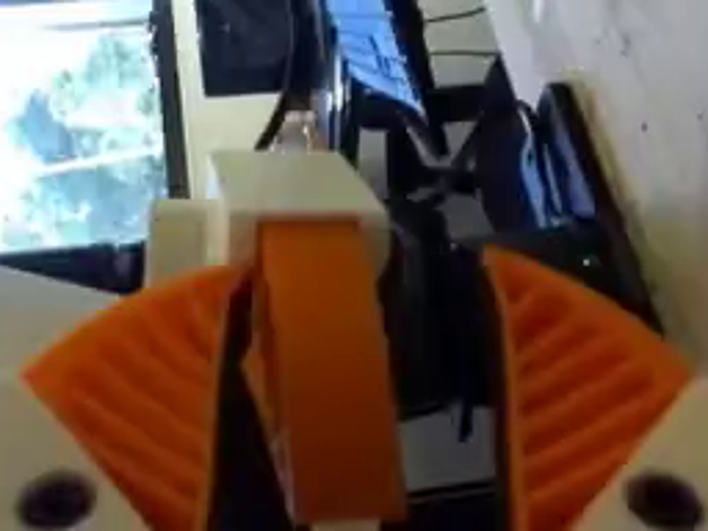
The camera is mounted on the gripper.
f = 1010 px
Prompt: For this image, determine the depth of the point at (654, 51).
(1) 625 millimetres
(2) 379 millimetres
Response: 2

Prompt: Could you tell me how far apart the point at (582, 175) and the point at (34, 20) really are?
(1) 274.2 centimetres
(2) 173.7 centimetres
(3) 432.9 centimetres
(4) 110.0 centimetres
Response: 2

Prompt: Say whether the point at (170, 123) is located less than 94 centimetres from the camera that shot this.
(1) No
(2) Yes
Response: 1

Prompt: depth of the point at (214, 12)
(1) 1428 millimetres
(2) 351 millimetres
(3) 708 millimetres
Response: 1

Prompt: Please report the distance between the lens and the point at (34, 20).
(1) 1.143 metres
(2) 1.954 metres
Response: 2

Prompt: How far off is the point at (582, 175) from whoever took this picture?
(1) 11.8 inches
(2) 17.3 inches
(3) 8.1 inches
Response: 2

